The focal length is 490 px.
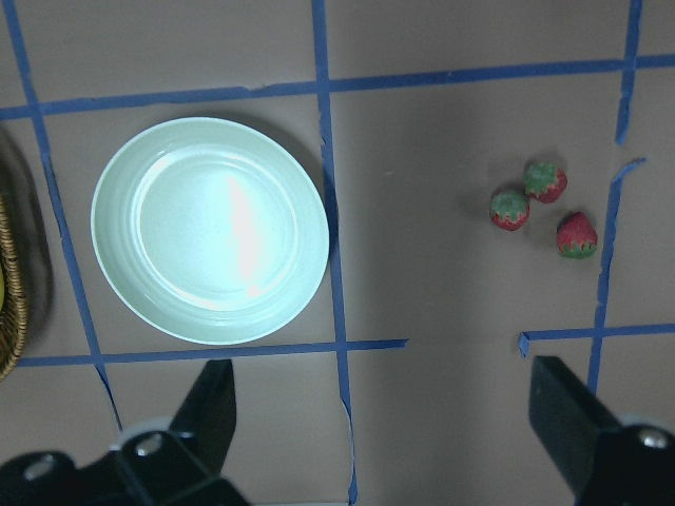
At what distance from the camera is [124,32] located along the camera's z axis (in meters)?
0.381

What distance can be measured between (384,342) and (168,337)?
206 millimetres

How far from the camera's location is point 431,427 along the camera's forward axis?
0.499 metres

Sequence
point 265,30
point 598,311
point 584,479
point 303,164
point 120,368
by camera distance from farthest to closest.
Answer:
point 120,368
point 598,311
point 303,164
point 265,30
point 584,479

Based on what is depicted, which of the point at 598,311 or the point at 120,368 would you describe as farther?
the point at 120,368

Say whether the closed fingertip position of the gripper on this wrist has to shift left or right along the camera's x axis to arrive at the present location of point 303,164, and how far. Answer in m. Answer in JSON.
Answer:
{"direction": "left", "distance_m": 0.047}

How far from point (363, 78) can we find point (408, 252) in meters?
0.151

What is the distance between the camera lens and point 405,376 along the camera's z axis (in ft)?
1.574

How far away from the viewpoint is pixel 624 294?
445mm

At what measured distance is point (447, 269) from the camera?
1.446 ft

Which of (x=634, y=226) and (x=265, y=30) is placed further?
(x=634, y=226)

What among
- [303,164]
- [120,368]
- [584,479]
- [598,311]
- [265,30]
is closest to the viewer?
[584,479]

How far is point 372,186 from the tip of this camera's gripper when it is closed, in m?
0.275

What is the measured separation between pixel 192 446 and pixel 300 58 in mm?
337

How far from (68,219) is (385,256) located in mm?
282

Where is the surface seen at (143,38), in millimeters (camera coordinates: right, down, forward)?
(-157, -165, 382)

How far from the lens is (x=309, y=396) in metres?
0.490

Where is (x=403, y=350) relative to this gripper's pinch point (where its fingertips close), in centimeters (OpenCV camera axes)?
(4.3, 5.6, 31.1)

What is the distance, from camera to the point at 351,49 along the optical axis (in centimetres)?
38.1

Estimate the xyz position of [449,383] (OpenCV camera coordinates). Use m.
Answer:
(0.101, 0.129, 0.481)

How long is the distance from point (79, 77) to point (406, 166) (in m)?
0.273

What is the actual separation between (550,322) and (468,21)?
271mm

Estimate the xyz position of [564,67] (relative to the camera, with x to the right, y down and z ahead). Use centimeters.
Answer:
(17.0, -14.2, 38.2)

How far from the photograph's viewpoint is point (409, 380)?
0.481 meters

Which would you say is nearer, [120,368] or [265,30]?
[265,30]

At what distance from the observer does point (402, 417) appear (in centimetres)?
49.6

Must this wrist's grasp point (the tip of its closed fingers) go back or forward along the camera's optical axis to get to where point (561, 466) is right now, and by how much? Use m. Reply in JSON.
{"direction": "back", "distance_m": 0.035}
